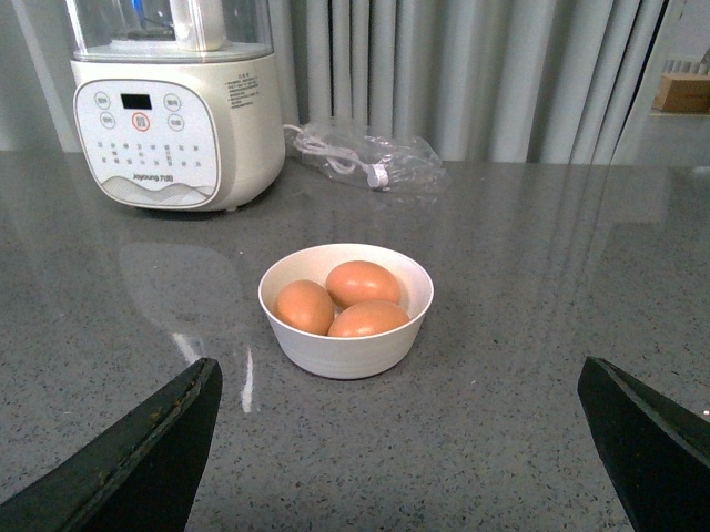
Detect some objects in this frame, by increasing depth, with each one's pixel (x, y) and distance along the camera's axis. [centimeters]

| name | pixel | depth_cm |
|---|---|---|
| white bowl | [316, 355] | 26.7 |
| brown egg | [372, 317] | 27.3 |
| brown egg | [304, 305] | 28.8 |
| brown egg | [351, 283] | 32.2 |
| white soymilk maker | [176, 102] | 41.9 |
| white power cord | [344, 161] | 62.4 |
| clear plastic bag | [344, 150] | 62.9 |
| light gray curtain | [547, 81] | 66.3 |

